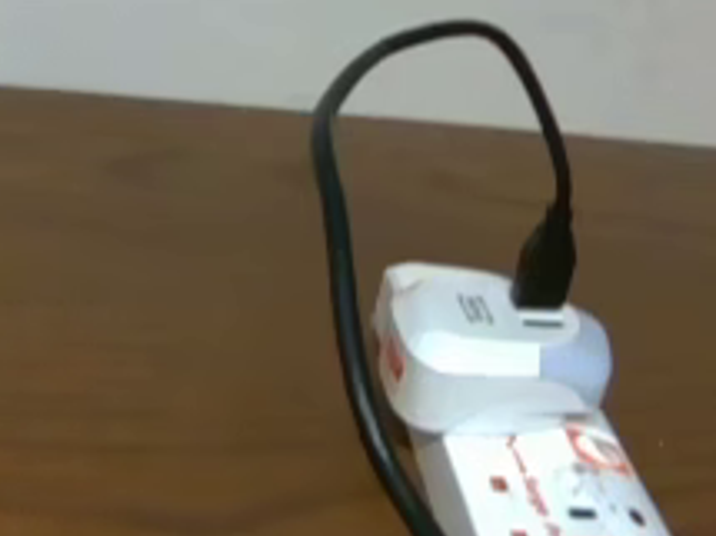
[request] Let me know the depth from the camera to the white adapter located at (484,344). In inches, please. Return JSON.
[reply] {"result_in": 14.0}
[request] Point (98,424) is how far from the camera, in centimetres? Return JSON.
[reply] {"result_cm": 36.3}
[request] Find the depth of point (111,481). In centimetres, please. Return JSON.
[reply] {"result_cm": 34.2}
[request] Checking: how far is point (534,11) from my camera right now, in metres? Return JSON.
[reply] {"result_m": 0.629}
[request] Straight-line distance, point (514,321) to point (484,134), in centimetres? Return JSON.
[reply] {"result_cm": 30.0}
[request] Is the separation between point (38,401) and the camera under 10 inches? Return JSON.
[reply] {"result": false}
